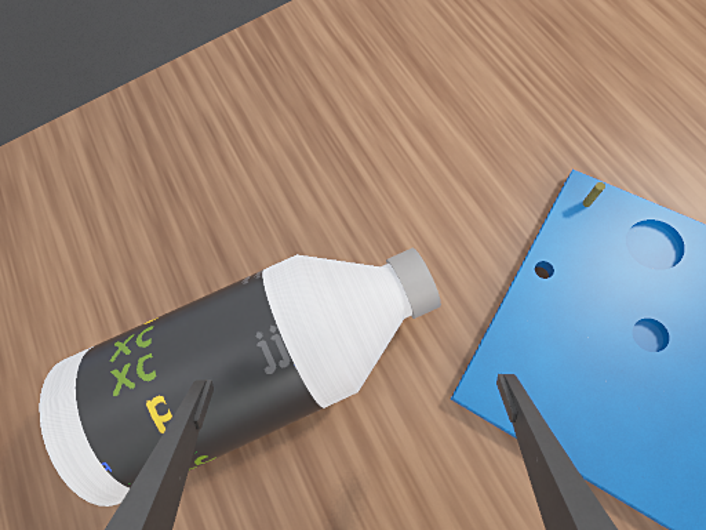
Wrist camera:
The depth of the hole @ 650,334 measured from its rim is 6 mm.
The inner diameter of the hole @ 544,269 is 9 mm.
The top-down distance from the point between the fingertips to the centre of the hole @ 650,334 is 134 mm.
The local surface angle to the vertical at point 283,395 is 40°.
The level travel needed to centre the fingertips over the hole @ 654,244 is 160 mm.
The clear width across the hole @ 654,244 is 27 mm.
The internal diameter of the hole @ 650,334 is 16 mm.
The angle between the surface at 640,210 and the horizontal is 0°.
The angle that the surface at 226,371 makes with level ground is 18°.
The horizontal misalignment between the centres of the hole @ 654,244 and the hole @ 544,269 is 56 mm.
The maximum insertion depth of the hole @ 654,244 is 5 mm.
